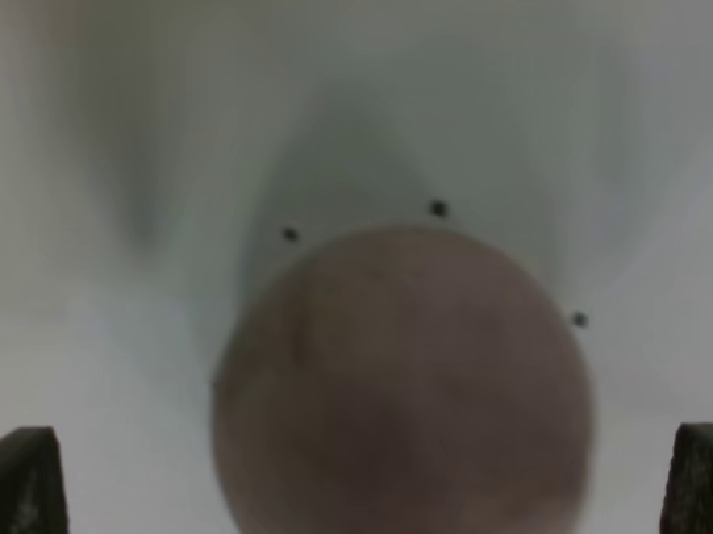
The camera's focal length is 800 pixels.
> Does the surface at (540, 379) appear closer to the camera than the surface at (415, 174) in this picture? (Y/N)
Y
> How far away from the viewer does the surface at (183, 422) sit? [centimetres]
16.9cm
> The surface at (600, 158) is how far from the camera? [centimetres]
16.5cm
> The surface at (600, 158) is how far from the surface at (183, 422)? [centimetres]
10.2cm
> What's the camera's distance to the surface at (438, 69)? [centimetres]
16.3cm
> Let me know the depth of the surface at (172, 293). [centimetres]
16.6cm
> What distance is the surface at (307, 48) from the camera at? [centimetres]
16.2cm
